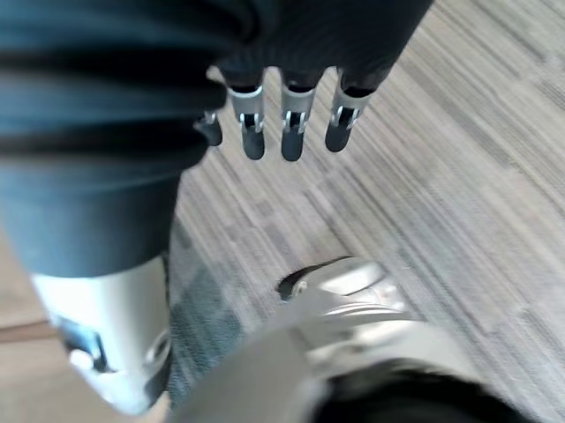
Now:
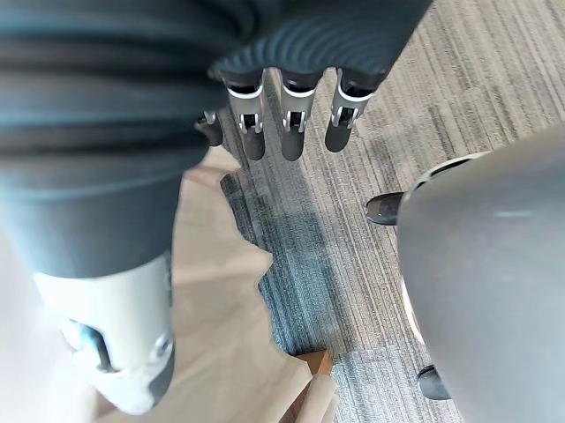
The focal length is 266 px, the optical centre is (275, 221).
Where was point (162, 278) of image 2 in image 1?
on the gripper
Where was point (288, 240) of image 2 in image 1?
[207, 345]
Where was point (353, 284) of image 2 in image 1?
hidden
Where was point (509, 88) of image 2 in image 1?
[357, 166]
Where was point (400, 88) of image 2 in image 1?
[275, 181]
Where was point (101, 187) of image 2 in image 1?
on the gripper
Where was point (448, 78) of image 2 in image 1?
[310, 167]
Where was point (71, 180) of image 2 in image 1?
on the gripper
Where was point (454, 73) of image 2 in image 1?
[313, 162]
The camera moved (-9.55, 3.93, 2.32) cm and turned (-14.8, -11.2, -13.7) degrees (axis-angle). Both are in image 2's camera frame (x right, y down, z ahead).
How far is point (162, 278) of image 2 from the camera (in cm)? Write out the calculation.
Match in image 1: it moves with the camera, so can't triangulate
Depth by eye ≈ 6.8 cm
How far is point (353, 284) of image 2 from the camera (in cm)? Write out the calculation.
Match in image 1: hidden, so can't triangulate
Depth by eye ≈ 56.9 cm
